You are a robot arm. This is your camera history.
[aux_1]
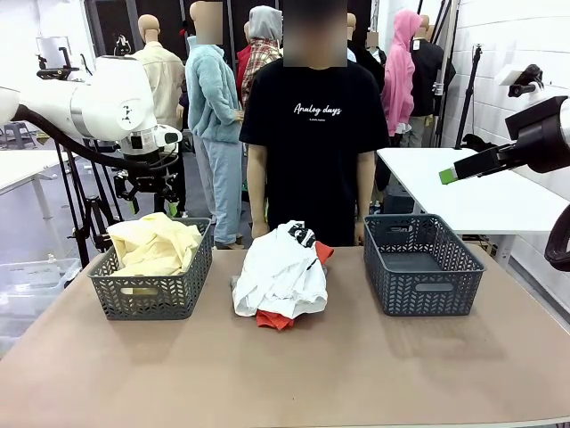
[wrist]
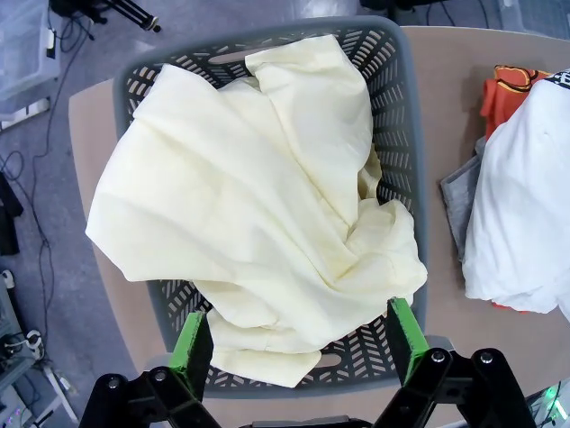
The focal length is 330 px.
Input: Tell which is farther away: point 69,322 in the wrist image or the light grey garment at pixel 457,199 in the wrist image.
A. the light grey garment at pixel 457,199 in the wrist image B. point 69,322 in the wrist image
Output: B. point 69,322 in the wrist image
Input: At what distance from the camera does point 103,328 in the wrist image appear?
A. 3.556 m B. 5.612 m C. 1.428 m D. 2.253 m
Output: C. 1.428 m
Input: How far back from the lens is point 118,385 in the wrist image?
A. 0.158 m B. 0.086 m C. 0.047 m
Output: B. 0.086 m
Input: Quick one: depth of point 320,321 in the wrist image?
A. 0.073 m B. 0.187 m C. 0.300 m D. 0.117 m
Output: B. 0.187 m
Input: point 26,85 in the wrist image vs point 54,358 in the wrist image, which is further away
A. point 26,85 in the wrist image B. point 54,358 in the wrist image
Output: B. point 54,358 in the wrist image
